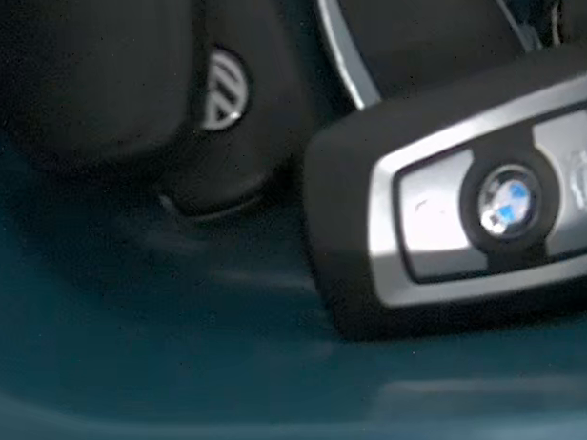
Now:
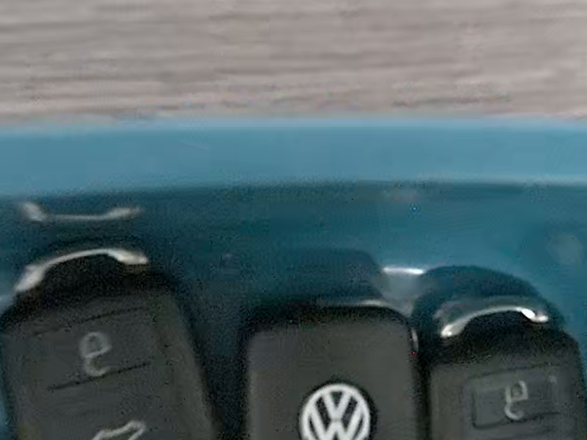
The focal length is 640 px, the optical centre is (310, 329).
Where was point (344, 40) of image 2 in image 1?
out of view
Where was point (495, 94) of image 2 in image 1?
out of view
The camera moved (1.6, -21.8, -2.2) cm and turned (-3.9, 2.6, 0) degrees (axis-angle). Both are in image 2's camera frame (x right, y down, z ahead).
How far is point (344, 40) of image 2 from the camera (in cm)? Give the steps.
Same point in image 1: out of view, so can't triangulate
Depth by eye ≈ 11.9 cm
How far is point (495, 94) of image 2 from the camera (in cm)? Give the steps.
Same point in image 1: out of view, so can't triangulate
Depth by eye ≈ 12.5 cm
